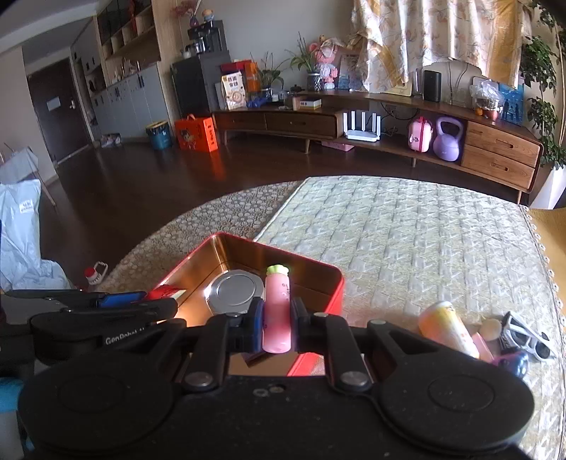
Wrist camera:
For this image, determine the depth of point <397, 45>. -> 1.168 meters
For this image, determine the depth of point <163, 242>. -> 0.454 meters
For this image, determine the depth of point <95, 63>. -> 2.664 meters
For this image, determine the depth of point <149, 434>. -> 0.036 meters
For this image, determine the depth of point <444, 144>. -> 1.245 meters
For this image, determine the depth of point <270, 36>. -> 1.672 meters
